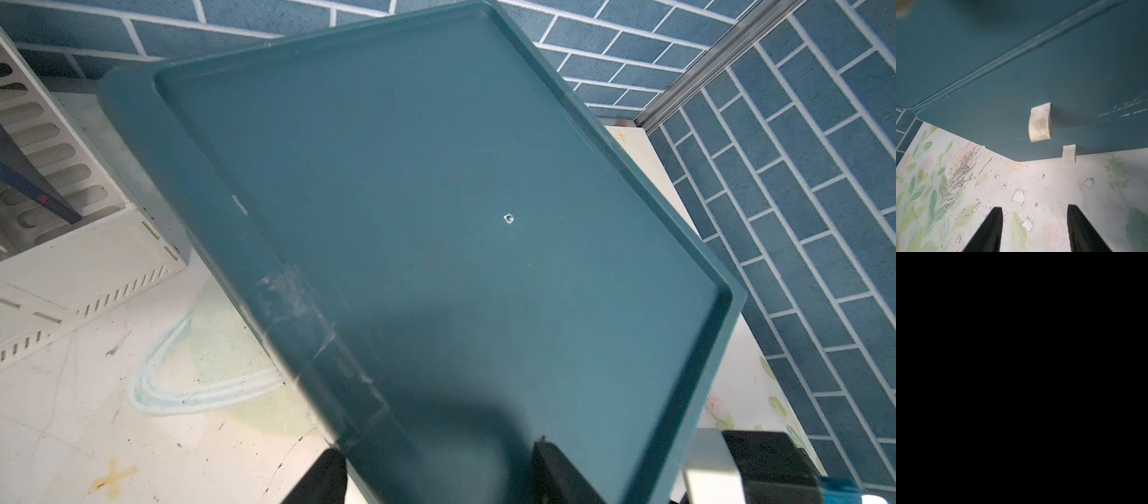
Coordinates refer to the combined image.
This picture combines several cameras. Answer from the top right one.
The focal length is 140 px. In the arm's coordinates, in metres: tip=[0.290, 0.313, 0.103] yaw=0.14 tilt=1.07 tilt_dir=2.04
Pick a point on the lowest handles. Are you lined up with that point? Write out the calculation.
Lowest handles: pixel (1069, 153)
Where the gripper would land if lowered straight down: (1070, 214)
Error right in the image ~ 0.019 m
Error up in the image ~ 0.049 m
Image right, in the arm's axes = (cos(yaw), sin(yaw)) = (cos(0.14), sin(0.14)) = (0.990, 0.140)
Image up, in the arm's axes = (-sin(yaw), cos(yaw)) = (-0.140, 0.990)
Move = error right * image right + error up * image up = 0.019 * (0.990, 0.140) + 0.049 * (-0.140, 0.990) = (0.012, 0.051) m
Goal = tip + move = (0.290, 0.313) + (0.012, 0.051) = (0.302, 0.364) m
Length of the move = sqrt(0.012**2 + 0.051**2) = 0.052 m
Lined up (within 0.02 m)? 0.052 >= 0.02, so no
